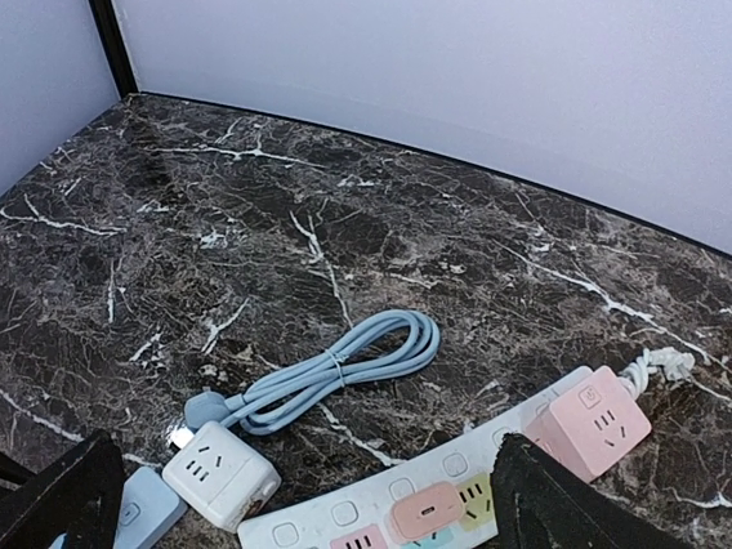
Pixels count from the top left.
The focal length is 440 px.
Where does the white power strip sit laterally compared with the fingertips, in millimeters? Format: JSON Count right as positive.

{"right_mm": 48}

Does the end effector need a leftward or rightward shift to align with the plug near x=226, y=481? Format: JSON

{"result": "left"}

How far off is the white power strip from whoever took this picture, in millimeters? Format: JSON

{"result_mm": 253}

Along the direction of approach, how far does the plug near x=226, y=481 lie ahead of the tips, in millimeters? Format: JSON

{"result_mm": 98}

